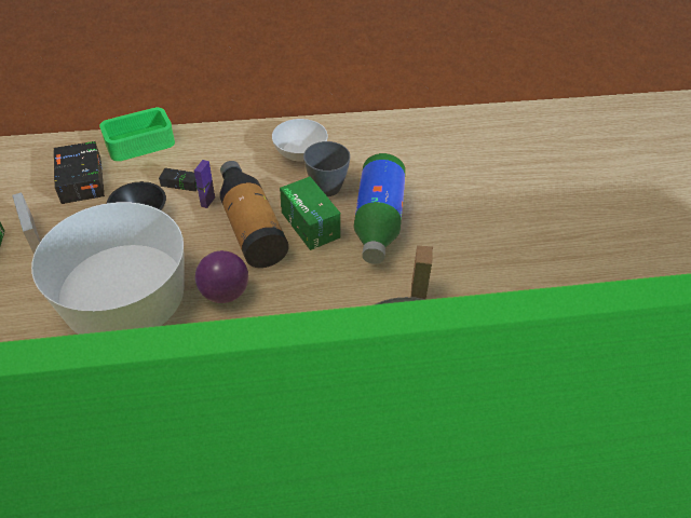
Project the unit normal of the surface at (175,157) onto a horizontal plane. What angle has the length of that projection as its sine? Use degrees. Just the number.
0

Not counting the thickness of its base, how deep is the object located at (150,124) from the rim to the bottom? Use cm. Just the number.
2.9

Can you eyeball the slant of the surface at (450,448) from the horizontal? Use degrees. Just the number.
90

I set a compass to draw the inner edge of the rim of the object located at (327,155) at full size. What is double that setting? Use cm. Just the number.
6.4

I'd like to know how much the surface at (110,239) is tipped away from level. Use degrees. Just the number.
81

